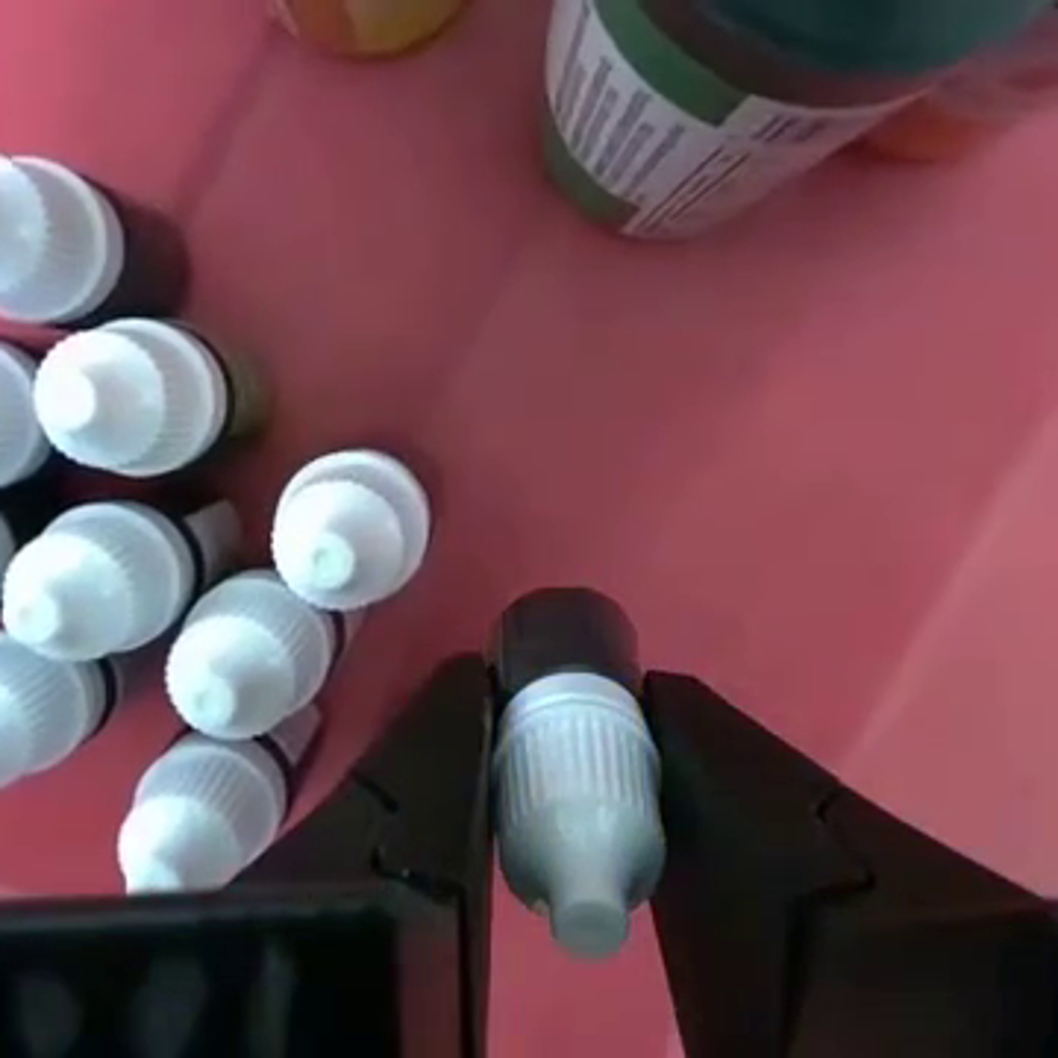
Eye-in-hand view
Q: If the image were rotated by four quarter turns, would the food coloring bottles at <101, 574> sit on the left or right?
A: Left
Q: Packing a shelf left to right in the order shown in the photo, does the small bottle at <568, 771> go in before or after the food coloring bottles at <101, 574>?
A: After
